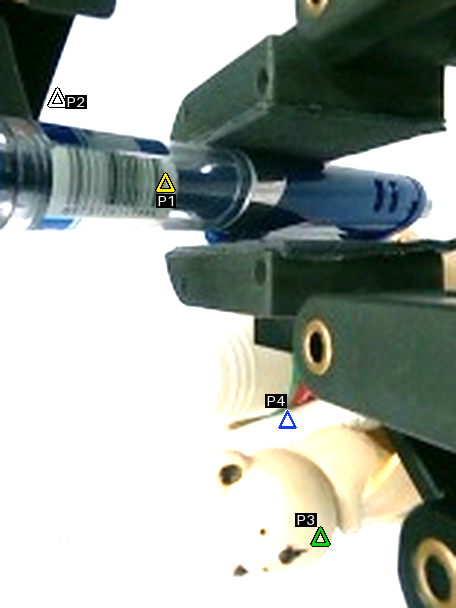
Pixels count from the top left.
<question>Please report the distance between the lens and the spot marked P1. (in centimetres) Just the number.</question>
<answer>6.7</answer>
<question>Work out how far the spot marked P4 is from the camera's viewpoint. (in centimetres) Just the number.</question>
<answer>16.2</answer>
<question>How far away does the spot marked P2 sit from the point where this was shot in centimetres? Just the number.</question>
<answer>46.4</answer>
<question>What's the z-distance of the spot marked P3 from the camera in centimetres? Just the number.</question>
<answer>13.5</answer>
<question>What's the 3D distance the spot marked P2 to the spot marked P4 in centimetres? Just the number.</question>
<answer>38.1</answer>
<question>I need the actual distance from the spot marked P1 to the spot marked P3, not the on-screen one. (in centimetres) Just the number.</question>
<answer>9.5</answer>
